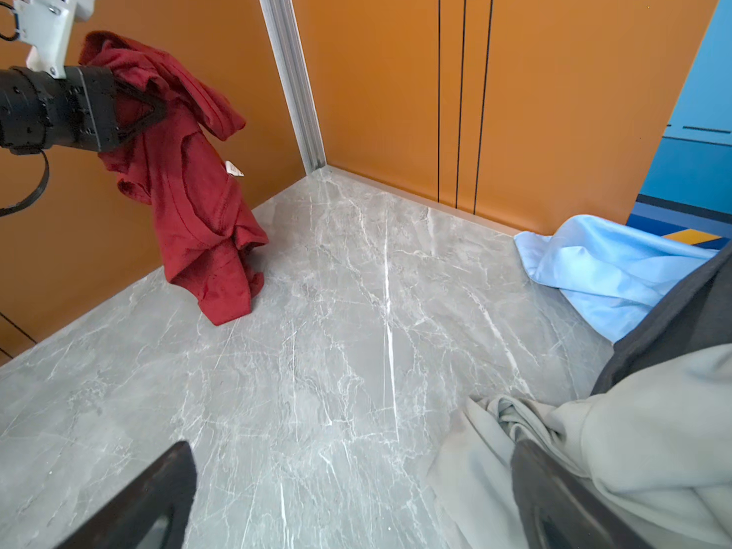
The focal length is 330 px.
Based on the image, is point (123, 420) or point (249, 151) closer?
point (123, 420)

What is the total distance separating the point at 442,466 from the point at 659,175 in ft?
1.238

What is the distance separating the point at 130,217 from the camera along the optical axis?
58.1 centimetres

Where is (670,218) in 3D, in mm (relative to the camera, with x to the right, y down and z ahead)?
(350, -60, 397)

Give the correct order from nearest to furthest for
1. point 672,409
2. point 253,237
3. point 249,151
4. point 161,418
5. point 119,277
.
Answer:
point 672,409 → point 161,418 → point 253,237 → point 119,277 → point 249,151

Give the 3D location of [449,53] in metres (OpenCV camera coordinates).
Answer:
(0.116, -0.289, 0.464)

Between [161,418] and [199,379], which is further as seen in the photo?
[199,379]

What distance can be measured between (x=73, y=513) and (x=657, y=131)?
0.693 m

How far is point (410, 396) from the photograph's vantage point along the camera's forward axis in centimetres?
35.3

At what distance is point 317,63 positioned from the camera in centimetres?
64.8

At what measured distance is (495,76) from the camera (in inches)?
17.35

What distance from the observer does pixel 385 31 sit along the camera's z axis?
0.510m

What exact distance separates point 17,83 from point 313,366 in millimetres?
358

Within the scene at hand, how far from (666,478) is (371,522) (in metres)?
0.204

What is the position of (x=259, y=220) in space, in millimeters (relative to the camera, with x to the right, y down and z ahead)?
(-208, -98, 640)

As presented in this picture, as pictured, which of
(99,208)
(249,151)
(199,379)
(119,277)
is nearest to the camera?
(199,379)

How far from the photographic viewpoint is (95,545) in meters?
0.060

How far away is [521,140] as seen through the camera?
46.4cm

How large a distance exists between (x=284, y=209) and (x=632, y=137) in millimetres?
536

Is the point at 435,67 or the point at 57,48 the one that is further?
the point at 435,67

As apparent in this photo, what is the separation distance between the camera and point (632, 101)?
1.187 ft

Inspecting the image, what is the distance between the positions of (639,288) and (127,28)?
0.740 m

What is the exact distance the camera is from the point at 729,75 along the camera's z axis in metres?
0.307
